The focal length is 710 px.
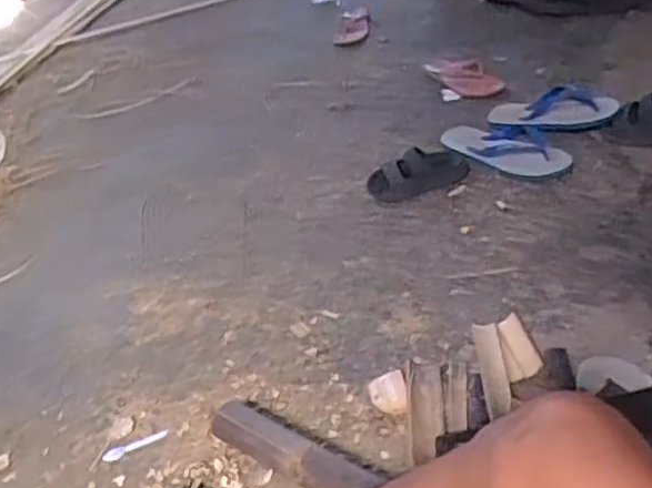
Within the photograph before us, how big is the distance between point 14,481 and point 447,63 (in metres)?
1.12

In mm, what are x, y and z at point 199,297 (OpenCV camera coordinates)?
(-203, 87, 1142)

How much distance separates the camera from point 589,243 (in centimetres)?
109.4

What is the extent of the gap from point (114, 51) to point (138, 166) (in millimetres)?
411

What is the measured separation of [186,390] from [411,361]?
323mm

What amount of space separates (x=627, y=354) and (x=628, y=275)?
0.15m

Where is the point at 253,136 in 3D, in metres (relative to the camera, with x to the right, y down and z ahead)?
(-0.160, -0.238, 1.570)

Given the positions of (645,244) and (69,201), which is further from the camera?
(69,201)

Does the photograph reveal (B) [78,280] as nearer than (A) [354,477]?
No

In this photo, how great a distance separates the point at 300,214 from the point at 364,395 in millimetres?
427

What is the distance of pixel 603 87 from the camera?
4.193ft

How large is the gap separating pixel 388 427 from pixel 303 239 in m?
0.41

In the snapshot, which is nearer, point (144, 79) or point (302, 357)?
point (302, 357)

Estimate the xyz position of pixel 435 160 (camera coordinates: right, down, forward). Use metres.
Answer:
(0.197, -0.150, 1.260)

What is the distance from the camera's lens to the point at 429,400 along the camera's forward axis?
92.6 cm

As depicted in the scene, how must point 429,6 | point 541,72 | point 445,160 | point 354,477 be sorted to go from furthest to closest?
point 429,6 → point 541,72 → point 445,160 → point 354,477

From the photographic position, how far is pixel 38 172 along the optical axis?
4.891ft

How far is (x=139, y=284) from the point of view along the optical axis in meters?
1.19

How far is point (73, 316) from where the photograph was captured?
1.16 m

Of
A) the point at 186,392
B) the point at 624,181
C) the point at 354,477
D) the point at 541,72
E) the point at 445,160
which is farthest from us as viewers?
the point at 541,72

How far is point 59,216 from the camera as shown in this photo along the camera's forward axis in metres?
1.36

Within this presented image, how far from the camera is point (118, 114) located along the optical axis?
1559 millimetres

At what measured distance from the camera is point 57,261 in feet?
4.13
